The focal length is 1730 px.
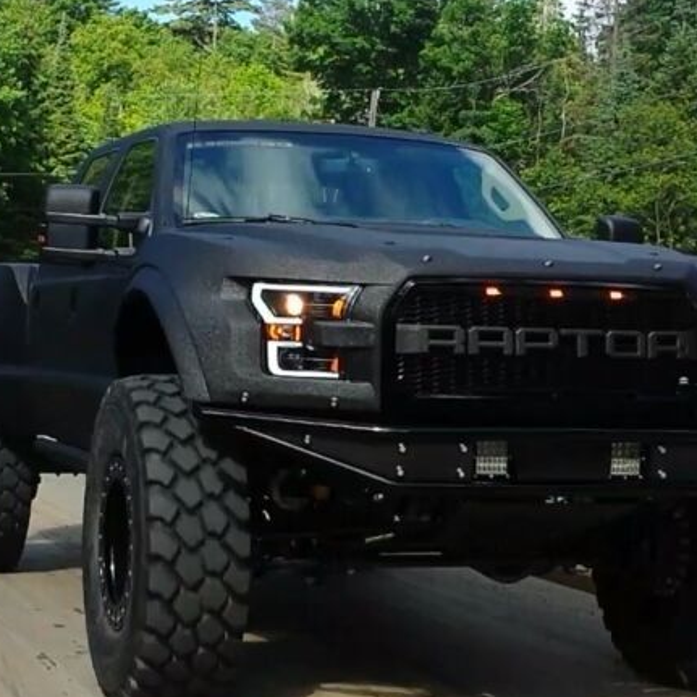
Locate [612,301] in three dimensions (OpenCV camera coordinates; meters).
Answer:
(0.84, -0.15, 5.51)

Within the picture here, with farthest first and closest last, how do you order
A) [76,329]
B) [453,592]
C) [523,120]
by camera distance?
[523,120] > [453,592] > [76,329]

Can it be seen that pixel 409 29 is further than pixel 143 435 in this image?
Yes

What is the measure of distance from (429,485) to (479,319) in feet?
1.77

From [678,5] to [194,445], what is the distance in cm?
7162

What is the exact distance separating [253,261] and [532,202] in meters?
2.05

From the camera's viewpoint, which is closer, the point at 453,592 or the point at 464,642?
the point at 464,642

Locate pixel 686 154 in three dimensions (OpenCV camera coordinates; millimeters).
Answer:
(10978, -6304, 56441)

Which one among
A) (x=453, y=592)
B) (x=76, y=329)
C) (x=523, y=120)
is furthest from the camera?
(x=523, y=120)

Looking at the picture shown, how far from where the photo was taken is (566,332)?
5.45m

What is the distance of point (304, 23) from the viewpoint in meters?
76.3

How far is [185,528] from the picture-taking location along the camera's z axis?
17.9 ft

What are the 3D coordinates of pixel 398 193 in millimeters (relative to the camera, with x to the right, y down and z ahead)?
(196, -607, 6783)

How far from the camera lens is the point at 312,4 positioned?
253 ft

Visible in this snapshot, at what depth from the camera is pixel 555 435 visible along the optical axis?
540cm

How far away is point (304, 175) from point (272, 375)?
1581mm

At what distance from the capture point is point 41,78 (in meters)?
70.8

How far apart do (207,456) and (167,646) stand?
0.61m

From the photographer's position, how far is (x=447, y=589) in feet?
28.4

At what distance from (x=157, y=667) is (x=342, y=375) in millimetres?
1119

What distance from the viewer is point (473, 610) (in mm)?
8050

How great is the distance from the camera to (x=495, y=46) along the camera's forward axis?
72054 mm
